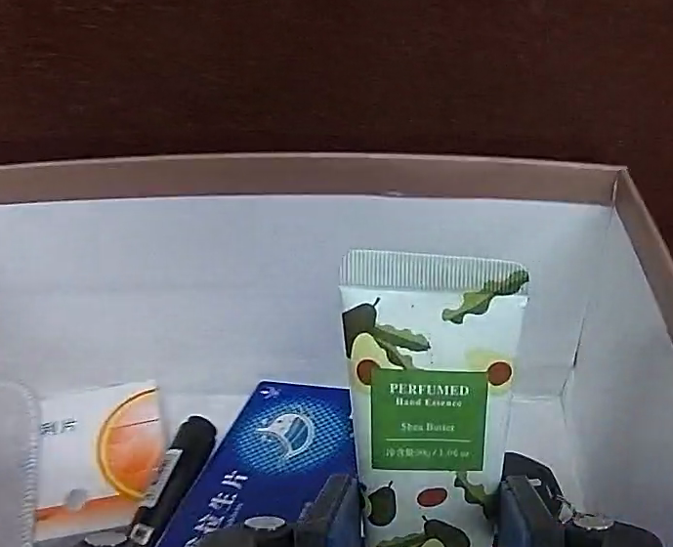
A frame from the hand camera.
Please verify whether the lens is less than 0.5 meters from pixel (x=212, y=367). Write 1 for yes and 0 for no. 1
How much distance separates the camera from pixel (x=230, y=449) (metres)? Leave out the unit. 0.260
What is the distance between pixel (x=375, y=340) and the hand cream tube at (x=428, y=447), measured point to point (metres)? Leave out the unit. 0.024
